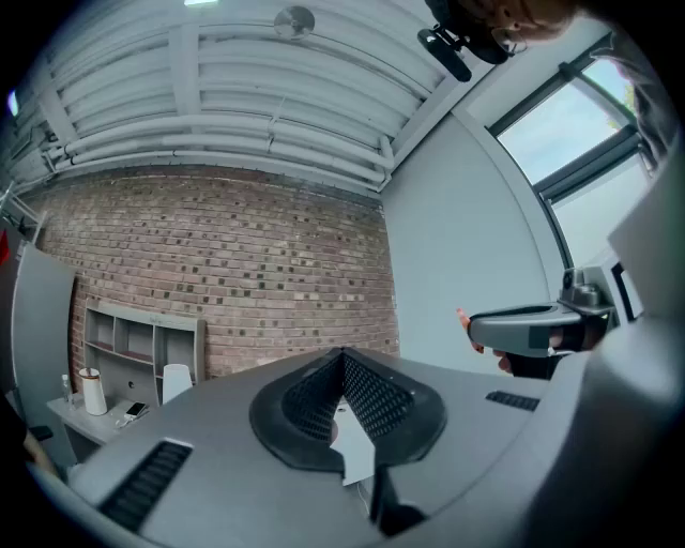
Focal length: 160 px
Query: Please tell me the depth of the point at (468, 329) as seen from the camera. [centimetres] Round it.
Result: 14cm
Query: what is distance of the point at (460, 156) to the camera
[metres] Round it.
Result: 0.85m
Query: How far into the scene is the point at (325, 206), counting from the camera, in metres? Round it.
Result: 1.31m
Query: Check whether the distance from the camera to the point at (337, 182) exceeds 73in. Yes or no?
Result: no
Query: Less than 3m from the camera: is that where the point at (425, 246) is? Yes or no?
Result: yes
